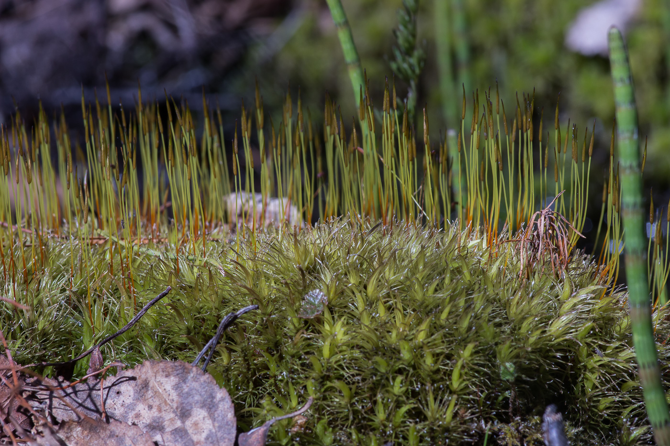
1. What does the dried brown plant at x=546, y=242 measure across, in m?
about 0.014 m
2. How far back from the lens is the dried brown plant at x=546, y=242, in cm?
about 15.1 cm
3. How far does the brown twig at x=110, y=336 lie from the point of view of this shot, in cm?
about 13.3 cm
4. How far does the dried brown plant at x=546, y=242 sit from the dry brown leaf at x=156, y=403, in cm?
about 9.9 cm
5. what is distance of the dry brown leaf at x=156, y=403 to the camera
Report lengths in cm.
about 13.1 cm
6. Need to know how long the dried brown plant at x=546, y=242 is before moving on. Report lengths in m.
about 0.023 m
